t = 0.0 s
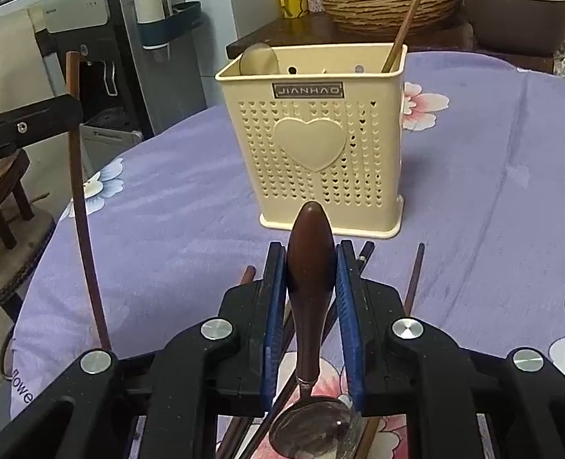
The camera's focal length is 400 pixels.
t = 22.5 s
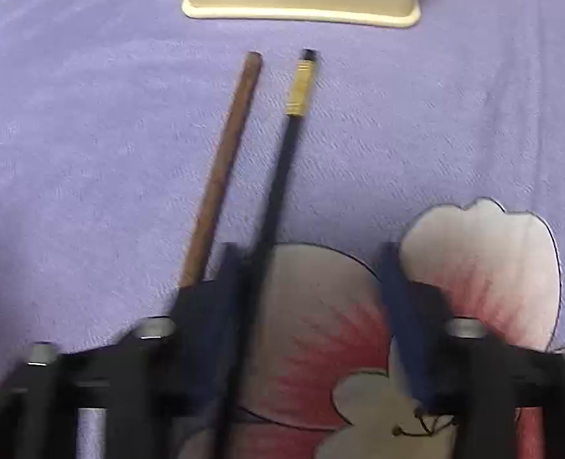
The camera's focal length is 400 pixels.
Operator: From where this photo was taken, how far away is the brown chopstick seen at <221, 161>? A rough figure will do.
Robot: ~150 millimetres
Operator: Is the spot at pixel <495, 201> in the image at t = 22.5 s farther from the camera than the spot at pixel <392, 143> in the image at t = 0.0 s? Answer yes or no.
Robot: No
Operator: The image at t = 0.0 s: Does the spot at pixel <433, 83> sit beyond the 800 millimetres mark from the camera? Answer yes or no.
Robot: No
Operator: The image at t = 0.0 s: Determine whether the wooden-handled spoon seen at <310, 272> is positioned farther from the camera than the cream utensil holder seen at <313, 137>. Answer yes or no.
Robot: No
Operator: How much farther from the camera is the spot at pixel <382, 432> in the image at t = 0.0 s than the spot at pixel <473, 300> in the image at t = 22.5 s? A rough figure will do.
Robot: 97 millimetres
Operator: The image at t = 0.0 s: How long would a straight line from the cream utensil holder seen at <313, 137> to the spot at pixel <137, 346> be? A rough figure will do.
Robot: ~218 millimetres
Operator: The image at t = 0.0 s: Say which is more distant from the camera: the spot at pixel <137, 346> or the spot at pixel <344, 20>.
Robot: The spot at pixel <344, 20>
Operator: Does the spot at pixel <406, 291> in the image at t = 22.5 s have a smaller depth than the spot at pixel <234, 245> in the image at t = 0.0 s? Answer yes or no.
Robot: Yes
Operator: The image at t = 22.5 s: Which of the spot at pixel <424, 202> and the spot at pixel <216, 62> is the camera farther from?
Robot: The spot at pixel <216, 62>
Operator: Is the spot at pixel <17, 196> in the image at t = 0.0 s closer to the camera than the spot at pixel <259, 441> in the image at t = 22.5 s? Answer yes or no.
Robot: No
